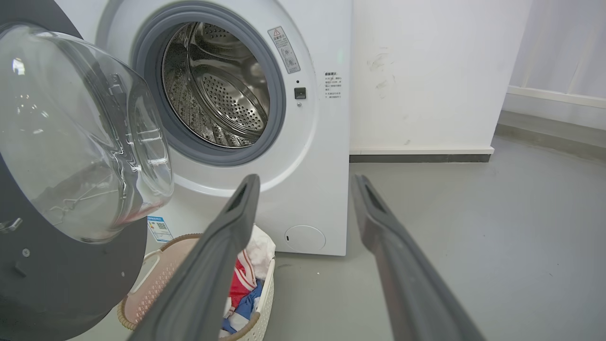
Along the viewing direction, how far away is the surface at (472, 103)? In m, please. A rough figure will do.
About 0.95 meters.
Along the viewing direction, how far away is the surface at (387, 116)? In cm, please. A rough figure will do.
103 centimeters or so.
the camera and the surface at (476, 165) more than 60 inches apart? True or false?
False.
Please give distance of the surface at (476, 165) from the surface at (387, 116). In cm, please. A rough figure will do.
Approximately 47 centimeters.
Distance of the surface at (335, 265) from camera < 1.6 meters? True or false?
True.
